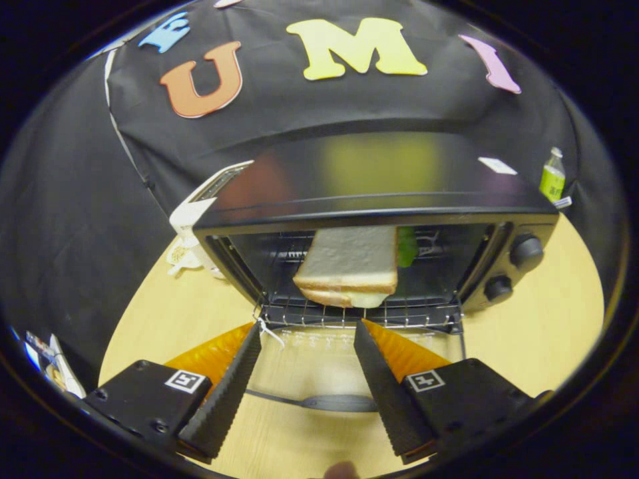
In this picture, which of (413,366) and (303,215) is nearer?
(413,366)

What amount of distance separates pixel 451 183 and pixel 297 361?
0.275m

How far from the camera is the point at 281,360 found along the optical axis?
23.1 cm

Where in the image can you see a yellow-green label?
(552, 176)

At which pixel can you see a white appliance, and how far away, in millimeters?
(186,214), 246 millimeters

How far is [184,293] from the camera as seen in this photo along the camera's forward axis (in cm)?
35.2

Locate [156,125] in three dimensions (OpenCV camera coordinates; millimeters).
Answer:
(-564, -466, 467)

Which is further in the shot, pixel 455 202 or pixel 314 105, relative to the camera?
pixel 314 105

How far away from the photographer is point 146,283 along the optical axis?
0.386m

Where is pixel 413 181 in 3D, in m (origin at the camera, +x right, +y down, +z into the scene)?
(0.071, -0.050, 0.147)

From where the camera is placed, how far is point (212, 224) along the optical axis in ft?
0.507

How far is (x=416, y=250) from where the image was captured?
27.0cm

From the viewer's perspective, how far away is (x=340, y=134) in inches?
20.68

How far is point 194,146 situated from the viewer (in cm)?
54.0

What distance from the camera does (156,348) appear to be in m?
0.234

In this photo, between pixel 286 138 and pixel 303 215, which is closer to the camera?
pixel 303 215

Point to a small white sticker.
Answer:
(496, 165)

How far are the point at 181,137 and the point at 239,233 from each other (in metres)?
0.654

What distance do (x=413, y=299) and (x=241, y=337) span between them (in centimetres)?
19.4

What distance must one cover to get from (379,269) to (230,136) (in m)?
0.605
